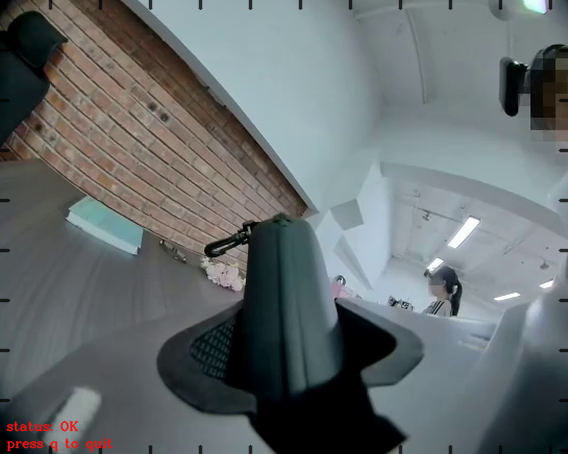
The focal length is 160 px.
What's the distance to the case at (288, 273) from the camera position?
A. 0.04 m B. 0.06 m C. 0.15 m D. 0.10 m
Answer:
D. 0.10 m
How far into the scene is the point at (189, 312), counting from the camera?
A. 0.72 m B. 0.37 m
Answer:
B. 0.37 m
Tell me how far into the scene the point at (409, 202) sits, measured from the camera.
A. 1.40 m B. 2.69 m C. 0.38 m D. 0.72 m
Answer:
B. 2.69 m
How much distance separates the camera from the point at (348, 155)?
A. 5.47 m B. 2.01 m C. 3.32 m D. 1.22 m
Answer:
D. 1.22 m
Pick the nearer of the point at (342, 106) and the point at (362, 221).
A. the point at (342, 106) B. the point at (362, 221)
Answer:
A. the point at (342, 106)
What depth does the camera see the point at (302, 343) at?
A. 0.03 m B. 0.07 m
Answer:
B. 0.07 m
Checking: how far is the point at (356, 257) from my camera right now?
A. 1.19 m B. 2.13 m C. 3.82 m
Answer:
B. 2.13 m
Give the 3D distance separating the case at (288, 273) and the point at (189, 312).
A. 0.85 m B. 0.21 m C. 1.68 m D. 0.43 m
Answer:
D. 0.43 m
